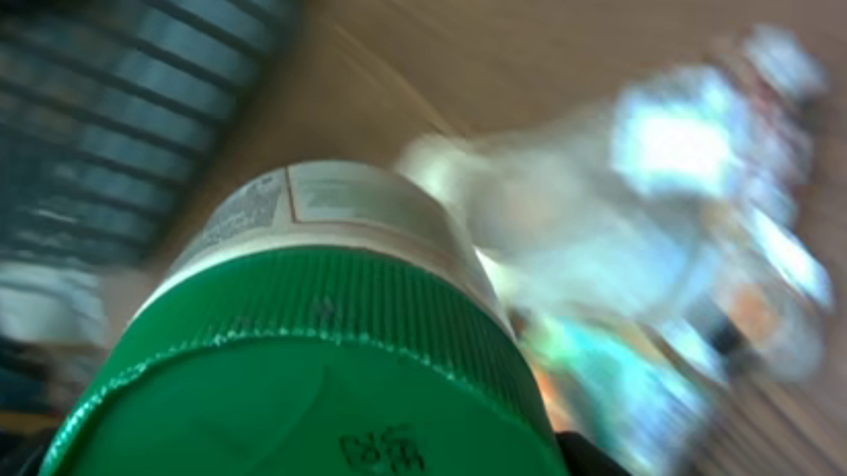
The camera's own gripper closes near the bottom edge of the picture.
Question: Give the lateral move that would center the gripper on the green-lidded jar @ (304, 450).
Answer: 0.2 cm to the left to line up with the green-lidded jar @ (304, 450).

